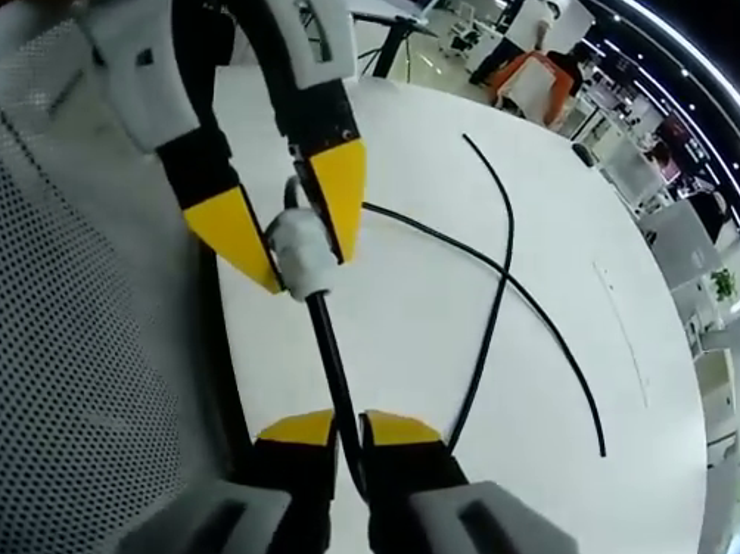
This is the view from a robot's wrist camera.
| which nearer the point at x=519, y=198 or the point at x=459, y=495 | the point at x=459, y=495 |
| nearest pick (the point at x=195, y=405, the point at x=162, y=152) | the point at x=162, y=152 |
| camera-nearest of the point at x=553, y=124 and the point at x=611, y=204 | the point at x=611, y=204 |
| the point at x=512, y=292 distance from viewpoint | 33.2 cm |
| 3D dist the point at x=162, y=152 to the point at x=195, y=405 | 16.6 cm |
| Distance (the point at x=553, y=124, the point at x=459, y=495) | 328.8 cm |
